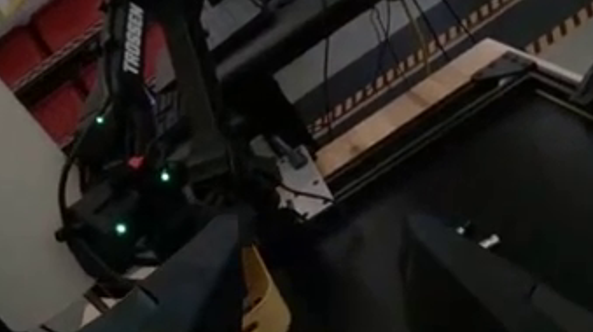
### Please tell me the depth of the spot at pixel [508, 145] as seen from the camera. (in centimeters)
65.0 centimetres

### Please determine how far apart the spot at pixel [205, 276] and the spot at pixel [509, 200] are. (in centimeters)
55.4 centimetres

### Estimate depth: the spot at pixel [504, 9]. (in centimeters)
278.2 centimetres

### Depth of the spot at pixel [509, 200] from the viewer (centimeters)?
58.5 centimetres

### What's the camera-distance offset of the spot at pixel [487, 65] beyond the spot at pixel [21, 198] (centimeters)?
25.5 centimetres

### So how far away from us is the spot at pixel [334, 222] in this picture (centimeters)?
71.5 centimetres

